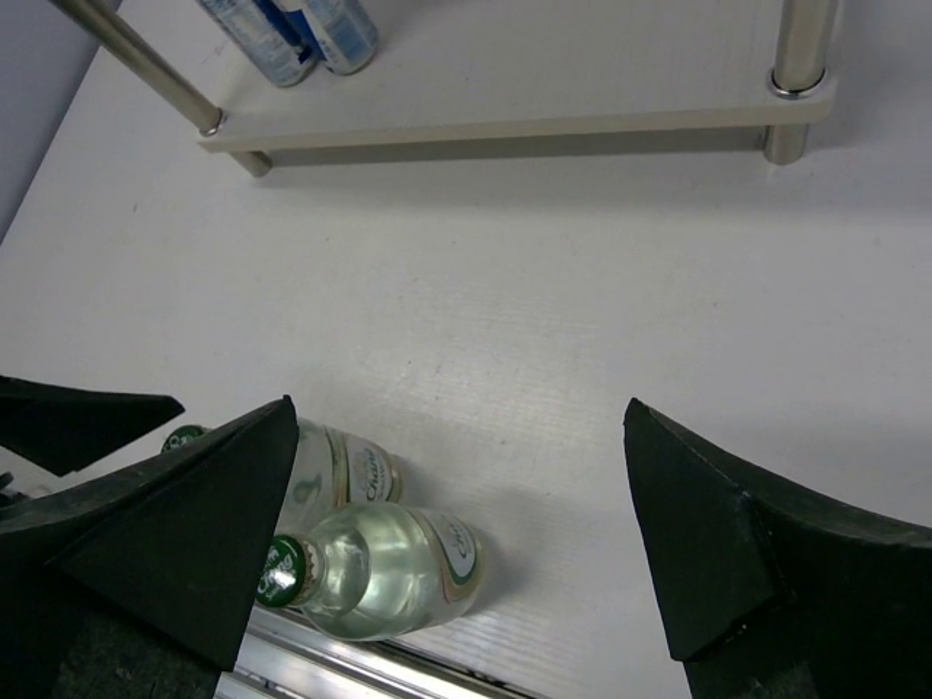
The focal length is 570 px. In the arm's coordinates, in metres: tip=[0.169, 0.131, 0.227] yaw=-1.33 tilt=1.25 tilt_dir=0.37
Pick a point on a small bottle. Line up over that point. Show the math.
Small bottle: at (380, 571)
Spot straight below the gripper: (610, 495)
Error right in the image ≈ -0.081 m
Error up in the image ≈ -0.042 m
Image right, in the arm's axes = (cos(yaw), sin(yaw)) = (cos(-1.33), sin(-1.33)) = (0.238, -0.971)
Image up, in the arm's axes = (-sin(yaw), cos(yaw)) = (0.971, 0.238)
Move = error right × image right + error up × image up = -0.081 × (0.238, -0.971) + (-0.042) × (0.971, 0.238) = (-0.060, 0.069) m
New position = tip + move = (0.169, 0.131) + (-0.060, 0.069) = (0.109, 0.200) m
Length of the move = √((-0.060)² + 0.069²) = 0.091 m
Lined up already (within 0.02 m)? 0.091 ≥ 0.02, so no
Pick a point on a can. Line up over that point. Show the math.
Can: at (257, 25)
Spot straight below the gripper: (610, 495)
Error right in the image ≈ -0.217 m
Error up in the image ≈ 0.342 m
Image right, in the arm's axes = (cos(yaw), sin(yaw)) = (cos(-1.33), sin(-1.33)) = (0.238, -0.971)
Image up, in the arm's axes = (-sin(yaw), cos(yaw)) = (0.971, 0.238)
Move = error right × image right + error up × image up = -0.217 × (0.238, -0.971) + 0.342 × (0.971, 0.238) = (0.280, 0.292) m
New position = tip + move = (0.169, 0.131) + (0.280, 0.292) = (0.449, 0.423) m
Length of the move = √(0.280² + 0.292²) = 0.405 m
Lined up already (within 0.02 m)? 0.405 ≥ 0.02, so no
